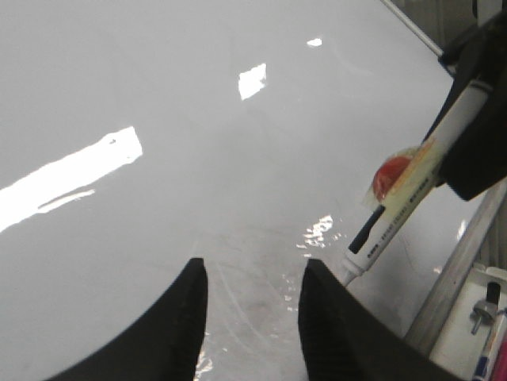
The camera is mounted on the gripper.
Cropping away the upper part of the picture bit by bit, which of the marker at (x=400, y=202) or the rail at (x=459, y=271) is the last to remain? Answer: the rail
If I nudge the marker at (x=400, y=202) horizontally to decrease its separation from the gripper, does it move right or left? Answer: left
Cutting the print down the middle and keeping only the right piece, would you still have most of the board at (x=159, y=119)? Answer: no
